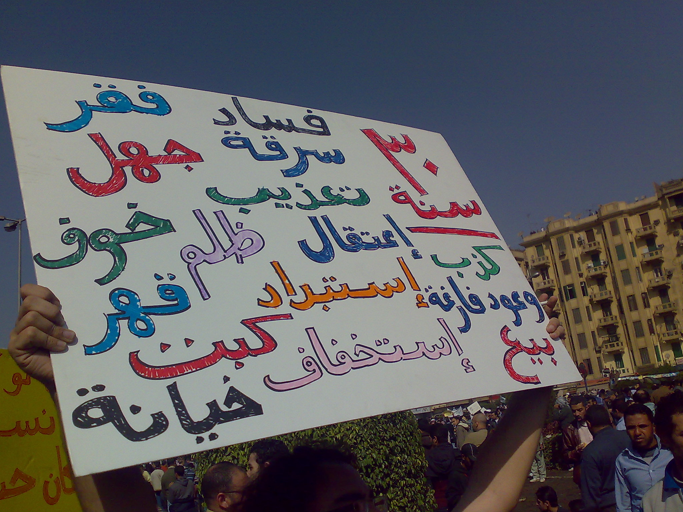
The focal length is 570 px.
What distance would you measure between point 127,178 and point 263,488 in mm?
1061

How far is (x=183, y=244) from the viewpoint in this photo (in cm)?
178

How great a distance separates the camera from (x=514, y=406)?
2301 mm

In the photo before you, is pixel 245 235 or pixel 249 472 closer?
pixel 245 235

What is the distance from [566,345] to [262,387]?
63207 mm

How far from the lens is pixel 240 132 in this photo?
2250 millimetres

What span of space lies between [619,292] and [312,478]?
2441 inches

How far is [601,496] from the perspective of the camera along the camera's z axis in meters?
5.08

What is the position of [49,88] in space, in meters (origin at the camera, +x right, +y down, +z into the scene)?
(-0.97, -0.55, 1.88)

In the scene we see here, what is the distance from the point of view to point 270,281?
72.8 inches

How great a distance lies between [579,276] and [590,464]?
58.4 m

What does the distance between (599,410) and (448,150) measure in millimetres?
3869

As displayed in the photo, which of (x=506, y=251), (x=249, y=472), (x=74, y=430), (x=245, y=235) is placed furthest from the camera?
(x=249, y=472)

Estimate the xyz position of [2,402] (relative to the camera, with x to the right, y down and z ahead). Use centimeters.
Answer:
(-257, 111, 431)

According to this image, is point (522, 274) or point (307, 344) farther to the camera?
point (522, 274)

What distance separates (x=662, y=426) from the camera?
375 centimetres

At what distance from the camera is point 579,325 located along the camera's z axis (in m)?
58.8

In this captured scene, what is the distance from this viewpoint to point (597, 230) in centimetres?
5834

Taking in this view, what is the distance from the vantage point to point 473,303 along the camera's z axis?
228 centimetres

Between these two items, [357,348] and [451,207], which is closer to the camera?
[357,348]

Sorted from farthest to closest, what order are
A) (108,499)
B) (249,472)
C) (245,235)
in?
(249,472) → (245,235) → (108,499)

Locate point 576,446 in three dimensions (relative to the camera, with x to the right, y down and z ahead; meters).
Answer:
(3.20, 2.60, 7.76)

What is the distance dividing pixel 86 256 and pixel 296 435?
201 inches
